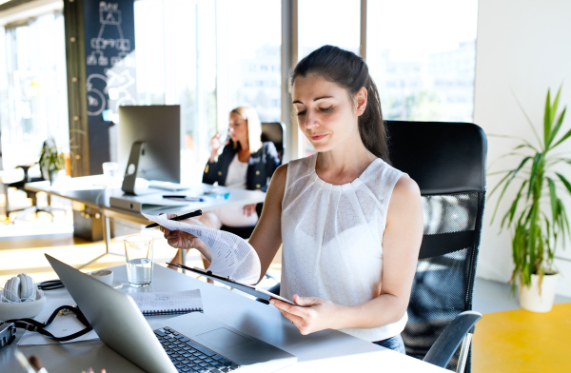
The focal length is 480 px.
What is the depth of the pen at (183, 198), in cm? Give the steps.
Opposite edges: (162, 196), (204, 199)
Physical size parallel to the image plane ~ 22.7 cm
Size in pixels = sqrt((204 - 162)**2 + (199 - 196)**2) = 42 px
Depth = focal length * physical size / size in pixels = 480 * 22.7 / 42 = 259.4 cm
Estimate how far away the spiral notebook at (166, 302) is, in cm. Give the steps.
Opposite edges: (135, 303), (201, 300)
Physical size parallel to the image plane ~ 15.5 cm
Size in pixels = sqrt((201 - 135)**2 + (303 - 300)**2) = 66 px
Depth = focal length * physical size / size in pixels = 480 * 15.5 / 66 = 112.7 cm
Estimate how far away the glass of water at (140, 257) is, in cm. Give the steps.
Opposite edges: (138, 235), (138, 286)
Physical size parallel to the image plane ~ 13.7 cm
Size in pixels = 286 - 235 = 51 px
Depth = focal length * physical size / size in pixels = 480 * 13.7 / 51 = 128.9 cm
